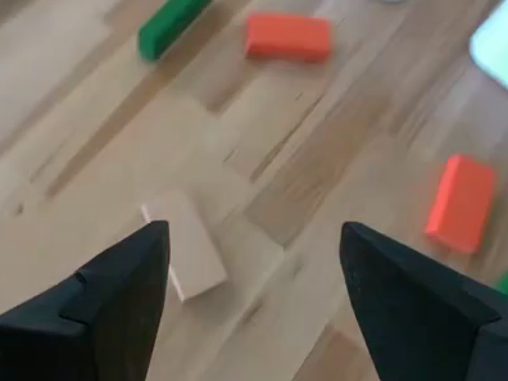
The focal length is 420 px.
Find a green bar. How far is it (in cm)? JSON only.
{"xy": [189, 1], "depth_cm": 28.9}
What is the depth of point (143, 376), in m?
0.085
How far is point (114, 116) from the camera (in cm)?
28.1
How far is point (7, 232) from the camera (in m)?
0.249
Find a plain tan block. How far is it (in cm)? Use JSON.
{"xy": [198, 273], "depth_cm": 25.5}
